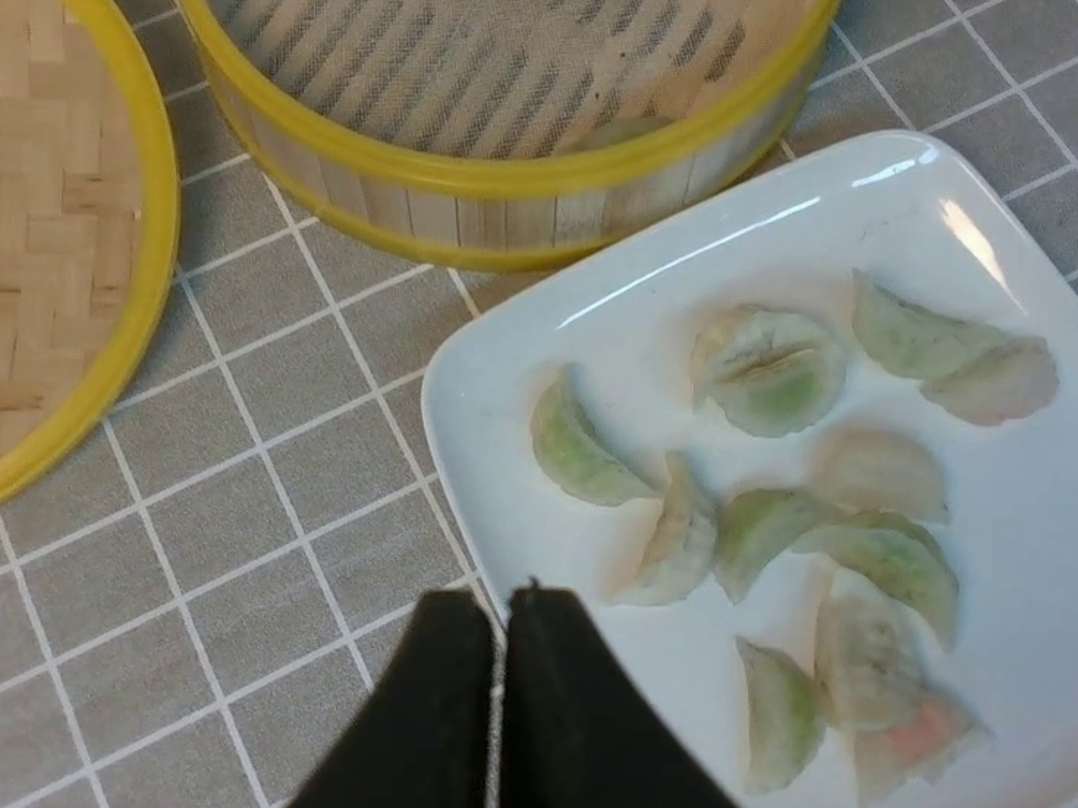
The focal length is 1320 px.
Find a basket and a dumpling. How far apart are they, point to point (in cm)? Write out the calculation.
Basket: pixel (445, 210), depth ≈ 46.7 cm
Dumpling: pixel (575, 459), depth ≈ 45.3 cm
Gap in the image plane ≈ 9.8 cm
Depth gap = 46.7 - 45.3 = 1.4 cm
Distance = √(gap in the image plane² + depth gap²) = √(9.8² + 1.4²) = 9.9 cm
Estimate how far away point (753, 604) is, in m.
0.452
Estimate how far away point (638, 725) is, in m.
0.090
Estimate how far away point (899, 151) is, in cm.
49.6
